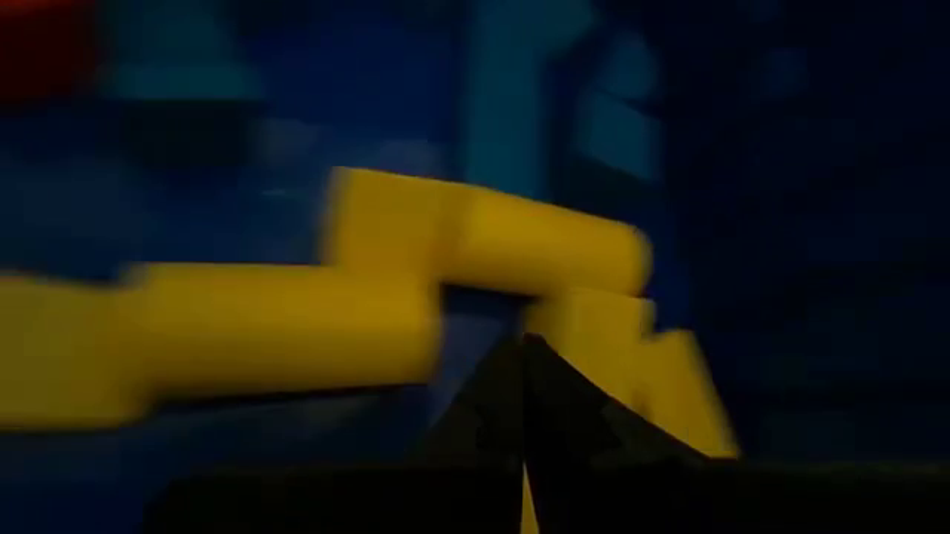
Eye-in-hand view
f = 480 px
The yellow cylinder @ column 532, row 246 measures 26 mm across.
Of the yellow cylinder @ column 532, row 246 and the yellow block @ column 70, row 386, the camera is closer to the yellow block.
